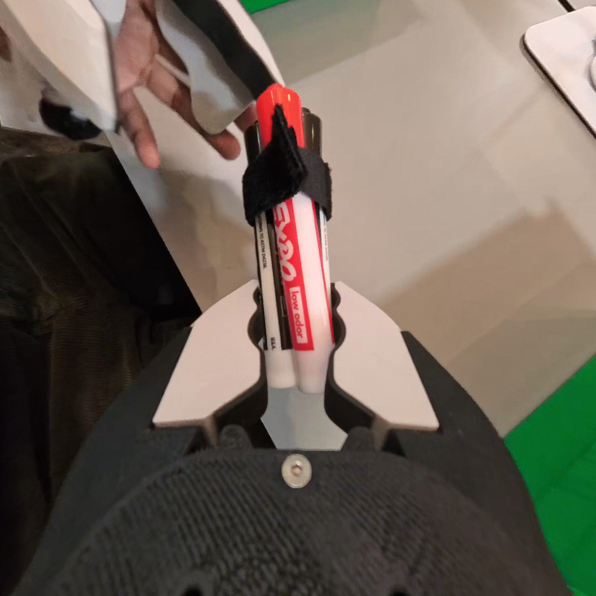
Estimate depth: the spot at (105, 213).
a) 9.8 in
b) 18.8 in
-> a
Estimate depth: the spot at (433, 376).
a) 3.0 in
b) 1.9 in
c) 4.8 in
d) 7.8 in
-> a
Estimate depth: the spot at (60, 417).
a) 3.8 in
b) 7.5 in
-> b
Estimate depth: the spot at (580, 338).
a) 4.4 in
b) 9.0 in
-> b
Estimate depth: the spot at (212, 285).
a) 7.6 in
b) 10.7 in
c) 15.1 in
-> a
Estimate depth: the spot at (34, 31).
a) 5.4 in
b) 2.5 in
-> b
